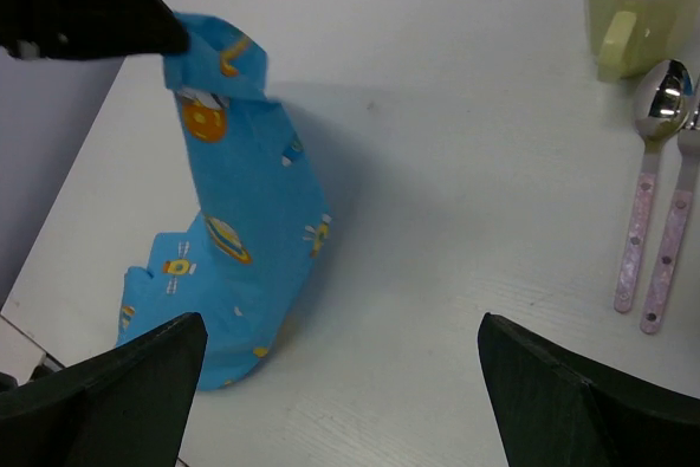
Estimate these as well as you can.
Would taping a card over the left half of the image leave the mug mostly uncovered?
Yes
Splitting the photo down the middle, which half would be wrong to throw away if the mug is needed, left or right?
Right
